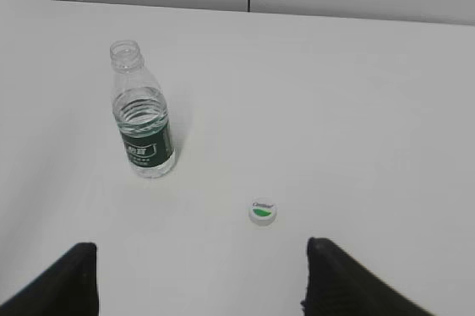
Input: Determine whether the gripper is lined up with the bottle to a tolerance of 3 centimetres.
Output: no
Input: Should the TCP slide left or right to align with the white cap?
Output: right
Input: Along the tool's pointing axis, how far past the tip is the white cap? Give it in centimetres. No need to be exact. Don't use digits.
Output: thirty-two centimetres
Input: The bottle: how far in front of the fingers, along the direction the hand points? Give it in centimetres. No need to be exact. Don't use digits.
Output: thirty-five centimetres
